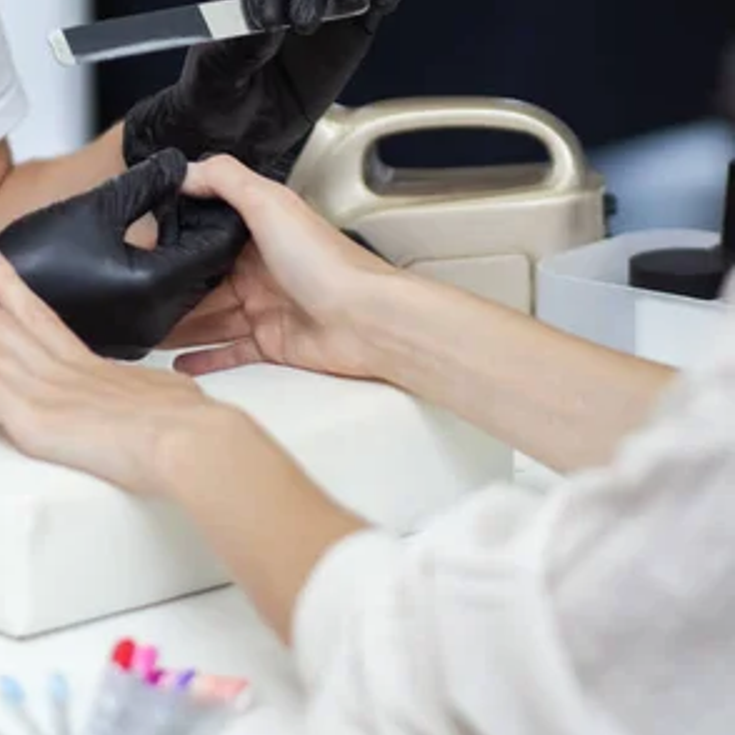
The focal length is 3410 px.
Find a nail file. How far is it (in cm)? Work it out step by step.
Position in the image: (161, 31)
Endpoints: (51, 46), (368, 6)
Span in pixels = √((368 − 51)² + (46 − 6)²) = 320 px
Real span ≈ 16.6 cm
Depth = focal length × real span ÷ span in pixels = 3410 × 16.6 ÷ 320 = 176.9 cm
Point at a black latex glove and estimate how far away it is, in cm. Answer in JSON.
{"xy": [103, 266], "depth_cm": 166.1}
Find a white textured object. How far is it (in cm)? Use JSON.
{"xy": [116, 536], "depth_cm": 153.2}
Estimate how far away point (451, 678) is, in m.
1.341
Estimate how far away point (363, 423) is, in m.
1.617
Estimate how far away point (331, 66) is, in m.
1.914
